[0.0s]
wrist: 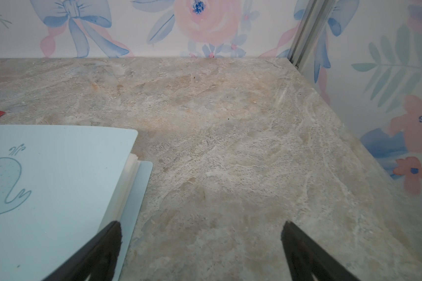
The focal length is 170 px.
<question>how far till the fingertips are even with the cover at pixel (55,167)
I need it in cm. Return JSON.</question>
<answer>{"estimate_cm": 5.4}</answer>
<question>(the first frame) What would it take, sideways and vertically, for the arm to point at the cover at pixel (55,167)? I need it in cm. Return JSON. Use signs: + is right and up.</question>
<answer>{"right_cm": -13.1, "up_cm": 0.1}</answer>
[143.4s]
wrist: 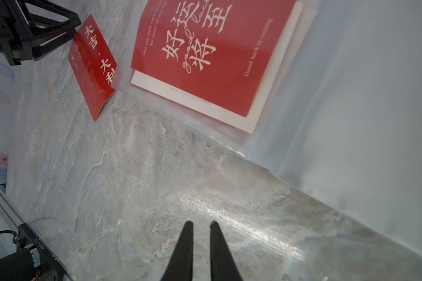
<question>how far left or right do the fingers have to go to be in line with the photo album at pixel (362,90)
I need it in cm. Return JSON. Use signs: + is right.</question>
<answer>{"right_cm": 10.6}</answer>
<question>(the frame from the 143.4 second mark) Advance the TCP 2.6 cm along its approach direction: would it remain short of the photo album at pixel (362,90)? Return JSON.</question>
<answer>{"estimate": true}</answer>
